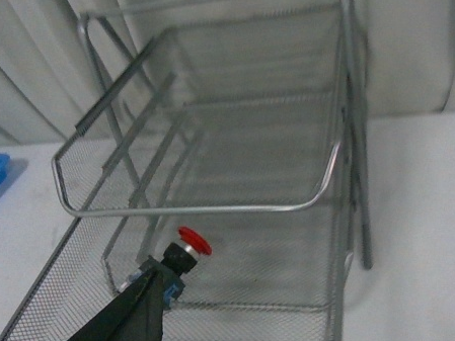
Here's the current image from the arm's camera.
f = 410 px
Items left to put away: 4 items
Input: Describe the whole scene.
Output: A silver wire-mesh rack with tiered trays stands on a white surface, with pale curtain-like fabric behind it. A dark gripper reaches in from the bottom edge near a small object with a red top and a black section. Part of a bright blue item shows at the left edge.
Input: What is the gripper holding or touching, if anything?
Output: A small object with a red top and a black section, it appears.
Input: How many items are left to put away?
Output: There are 4 items left to put away.
Input: Which direction, left or right, aligns the end effector with the point near (196, 239)?
Output: left
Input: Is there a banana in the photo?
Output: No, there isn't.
Input: Along the approach axis only, how far from the fingertips to the point near (196, 239)?
Output: 200 millimetres
